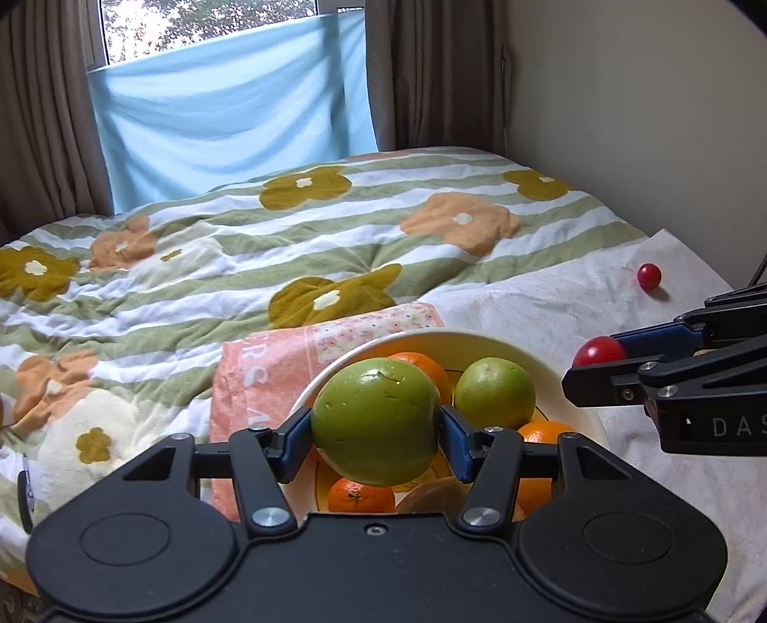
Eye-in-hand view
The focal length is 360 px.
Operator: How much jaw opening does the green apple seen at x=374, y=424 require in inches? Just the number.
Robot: 1.9
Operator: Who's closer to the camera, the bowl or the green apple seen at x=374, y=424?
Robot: green apple
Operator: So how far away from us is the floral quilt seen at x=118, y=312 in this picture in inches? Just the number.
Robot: 25.8
